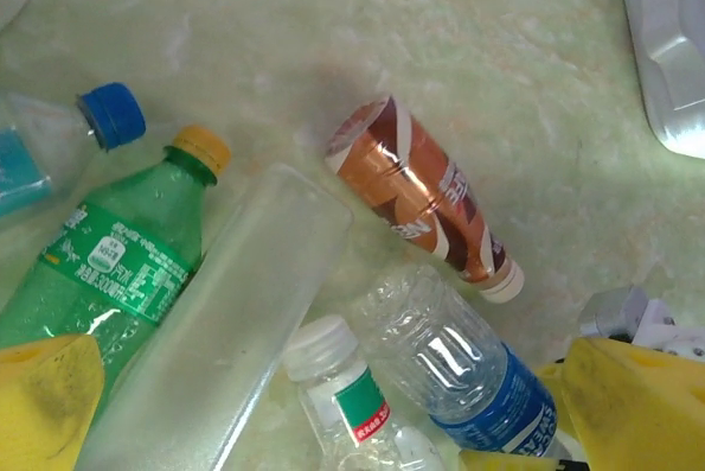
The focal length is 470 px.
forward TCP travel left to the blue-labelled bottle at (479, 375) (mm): 105
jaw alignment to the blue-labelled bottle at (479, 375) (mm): right 81; down 143
